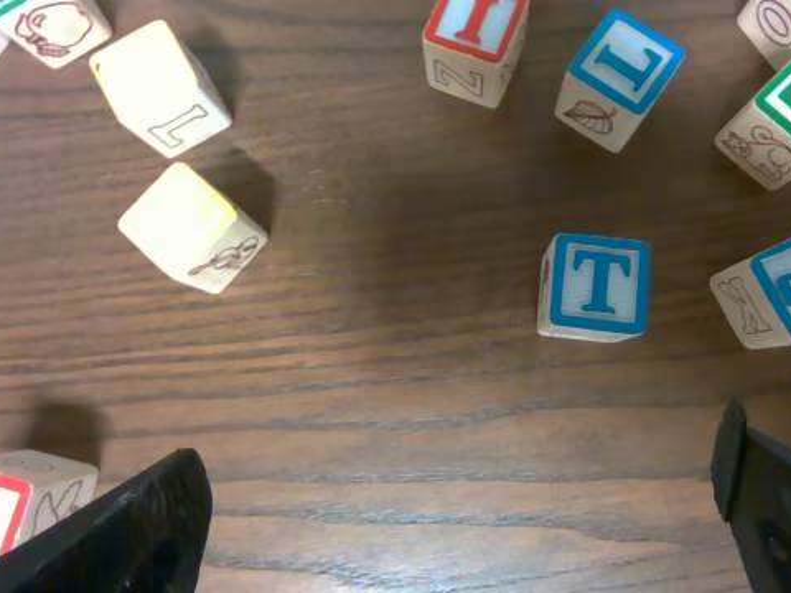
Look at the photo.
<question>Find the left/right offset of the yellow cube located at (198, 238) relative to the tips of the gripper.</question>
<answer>Left 0.083 metres</answer>
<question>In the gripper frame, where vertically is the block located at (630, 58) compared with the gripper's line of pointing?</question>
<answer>Up 0.069 metres</answer>
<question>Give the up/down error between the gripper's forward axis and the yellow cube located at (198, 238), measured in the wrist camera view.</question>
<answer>Up 0.016 metres</answer>
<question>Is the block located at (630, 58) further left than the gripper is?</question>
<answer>No</answer>
